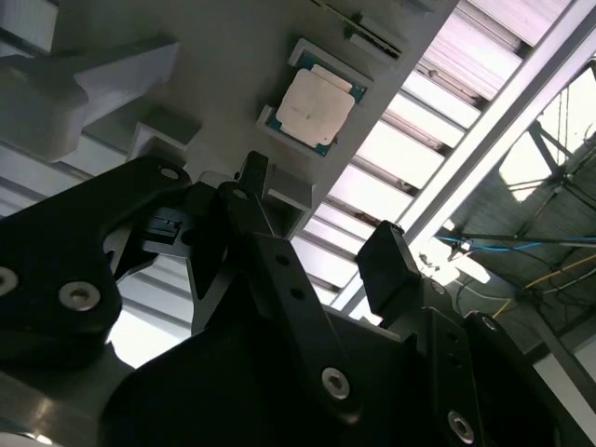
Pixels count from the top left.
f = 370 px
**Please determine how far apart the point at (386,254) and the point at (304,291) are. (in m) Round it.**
0.07

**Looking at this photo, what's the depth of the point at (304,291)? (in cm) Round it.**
8

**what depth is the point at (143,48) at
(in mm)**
201

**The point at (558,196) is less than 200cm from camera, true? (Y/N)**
Y.

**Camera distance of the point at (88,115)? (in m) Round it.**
0.15

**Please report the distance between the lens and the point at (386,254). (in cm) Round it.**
14

